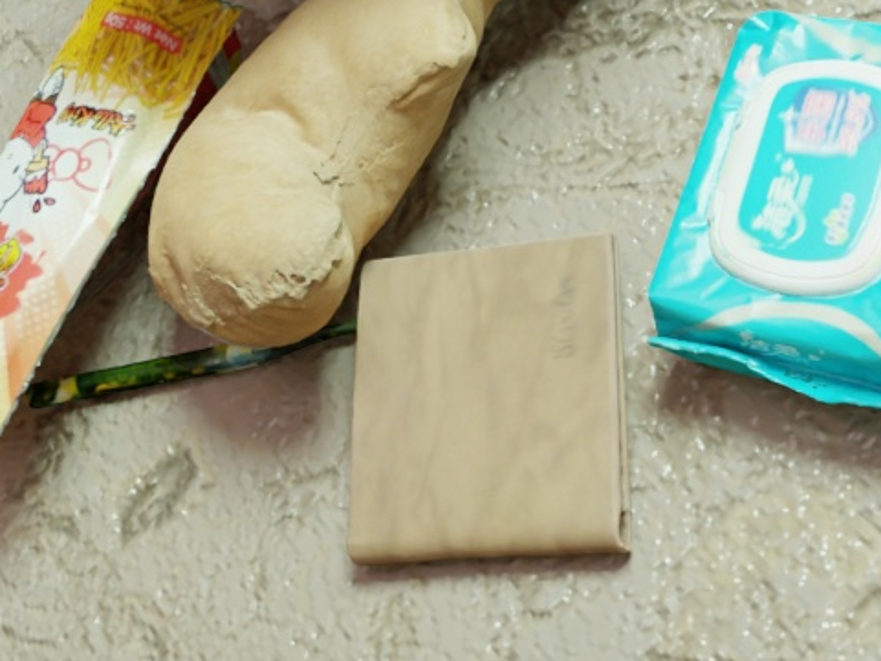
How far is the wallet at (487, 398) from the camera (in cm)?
59.7
